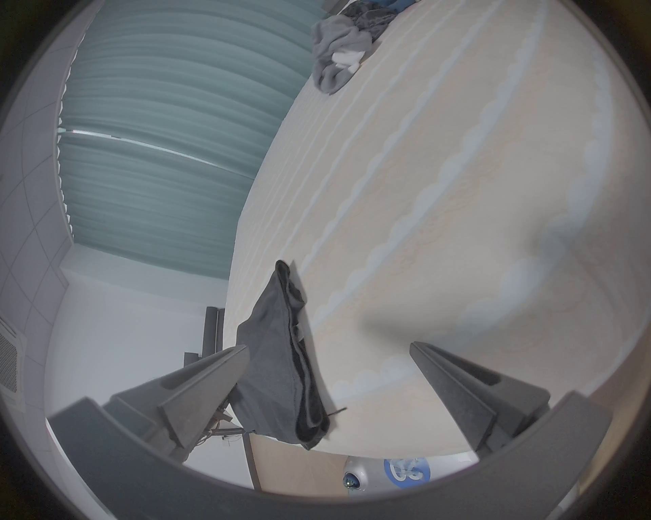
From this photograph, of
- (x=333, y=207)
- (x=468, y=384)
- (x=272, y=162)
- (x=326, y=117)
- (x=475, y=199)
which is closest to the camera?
(x=468, y=384)

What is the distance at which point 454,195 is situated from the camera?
9.0 centimetres

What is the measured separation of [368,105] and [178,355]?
9.320 feet

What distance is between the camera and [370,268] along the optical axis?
0.135 m

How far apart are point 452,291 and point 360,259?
7.7cm

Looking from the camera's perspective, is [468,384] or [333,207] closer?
[468,384]

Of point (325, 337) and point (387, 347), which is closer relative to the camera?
point (387, 347)

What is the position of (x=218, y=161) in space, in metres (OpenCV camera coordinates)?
(-0.942, -0.874, 1.281)

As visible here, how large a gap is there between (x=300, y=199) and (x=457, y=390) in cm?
29.7

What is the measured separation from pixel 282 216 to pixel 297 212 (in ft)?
0.243

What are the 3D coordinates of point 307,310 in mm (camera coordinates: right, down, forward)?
(-19, 56, 194)

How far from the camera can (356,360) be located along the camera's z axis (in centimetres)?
12.2

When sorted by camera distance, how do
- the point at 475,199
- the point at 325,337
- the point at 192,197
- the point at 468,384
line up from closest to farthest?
the point at 468,384 → the point at 475,199 → the point at 325,337 → the point at 192,197

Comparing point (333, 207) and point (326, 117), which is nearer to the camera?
point (333, 207)

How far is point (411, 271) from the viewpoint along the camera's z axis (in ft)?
0.349

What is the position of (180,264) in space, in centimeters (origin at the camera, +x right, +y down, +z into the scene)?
(-195.8, 5.8, 198.4)

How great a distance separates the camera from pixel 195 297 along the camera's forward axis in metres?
2.003

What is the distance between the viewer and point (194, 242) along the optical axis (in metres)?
1.816

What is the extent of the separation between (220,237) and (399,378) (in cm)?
222.0

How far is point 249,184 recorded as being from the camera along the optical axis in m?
1.535

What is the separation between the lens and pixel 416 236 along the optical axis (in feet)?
0.354

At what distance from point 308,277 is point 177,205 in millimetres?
2010

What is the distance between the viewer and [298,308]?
0.205 m
